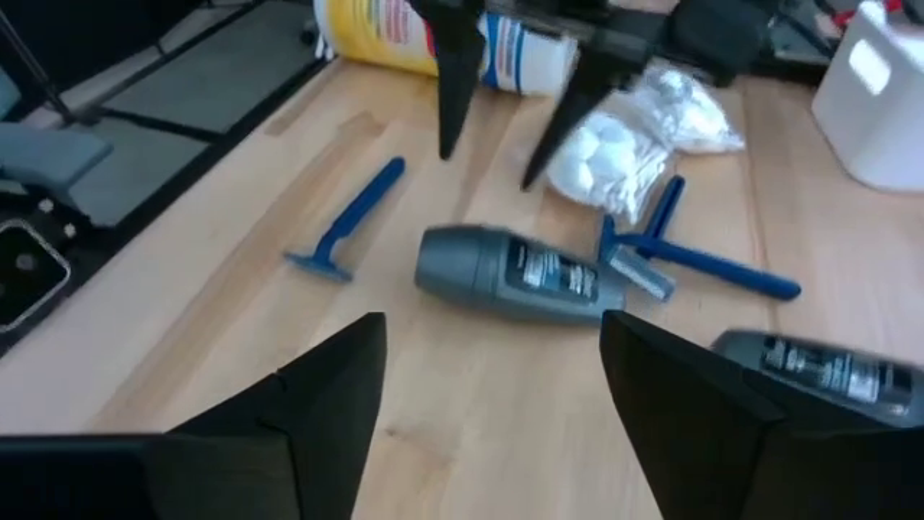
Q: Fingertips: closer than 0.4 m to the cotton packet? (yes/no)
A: Yes
